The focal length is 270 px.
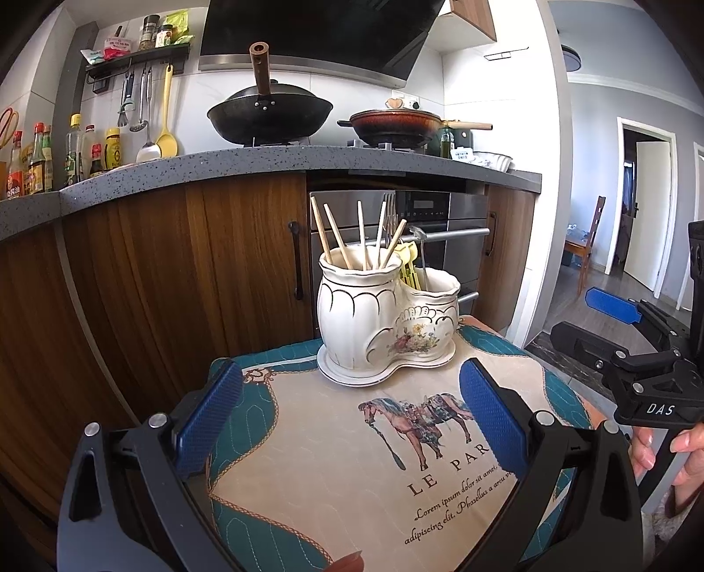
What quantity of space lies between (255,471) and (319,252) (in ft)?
1.33

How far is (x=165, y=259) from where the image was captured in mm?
376

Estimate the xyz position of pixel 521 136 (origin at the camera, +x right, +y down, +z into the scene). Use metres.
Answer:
(0.773, -0.682, 0.886)

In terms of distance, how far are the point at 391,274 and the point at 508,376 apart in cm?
22.7

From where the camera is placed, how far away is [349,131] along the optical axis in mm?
1009

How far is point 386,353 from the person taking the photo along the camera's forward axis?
29.0 cm

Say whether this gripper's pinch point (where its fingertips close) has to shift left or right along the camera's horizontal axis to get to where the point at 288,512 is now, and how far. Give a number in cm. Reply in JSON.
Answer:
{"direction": "left", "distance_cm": 4.9}

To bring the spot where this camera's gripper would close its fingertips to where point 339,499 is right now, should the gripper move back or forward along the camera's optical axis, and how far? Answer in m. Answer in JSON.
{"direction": "forward", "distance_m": 0.049}

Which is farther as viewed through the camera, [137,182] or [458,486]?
[137,182]

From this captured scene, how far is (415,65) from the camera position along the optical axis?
40.12 inches

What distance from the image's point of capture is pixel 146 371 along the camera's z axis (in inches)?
16.08

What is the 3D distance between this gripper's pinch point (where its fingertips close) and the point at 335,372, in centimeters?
18.8

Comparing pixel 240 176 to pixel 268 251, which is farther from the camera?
pixel 268 251

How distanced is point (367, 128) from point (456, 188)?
0.35 m

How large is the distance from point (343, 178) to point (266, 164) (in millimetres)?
224

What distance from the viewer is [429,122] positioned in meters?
0.73

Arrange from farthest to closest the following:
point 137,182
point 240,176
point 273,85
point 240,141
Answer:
point 240,141 → point 273,85 → point 240,176 → point 137,182

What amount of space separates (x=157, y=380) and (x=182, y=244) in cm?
28.6

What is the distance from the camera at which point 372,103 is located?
1.01 metres

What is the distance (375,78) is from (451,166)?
704 mm

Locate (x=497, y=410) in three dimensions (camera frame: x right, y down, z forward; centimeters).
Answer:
(5.1, 4.2, 7.6)

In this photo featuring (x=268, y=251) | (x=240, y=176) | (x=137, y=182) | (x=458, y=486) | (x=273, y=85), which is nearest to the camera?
(x=458, y=486)

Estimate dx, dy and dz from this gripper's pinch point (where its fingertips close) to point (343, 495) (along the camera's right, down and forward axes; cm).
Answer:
(-0.4, 14.2, 5.2)

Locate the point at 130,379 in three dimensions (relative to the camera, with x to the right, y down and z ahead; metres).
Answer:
(-0.440, 0.183, 0.392)

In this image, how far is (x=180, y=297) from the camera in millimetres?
411

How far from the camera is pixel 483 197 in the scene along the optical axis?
73.3cm

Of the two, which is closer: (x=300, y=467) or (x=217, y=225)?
(x=300, y=467)
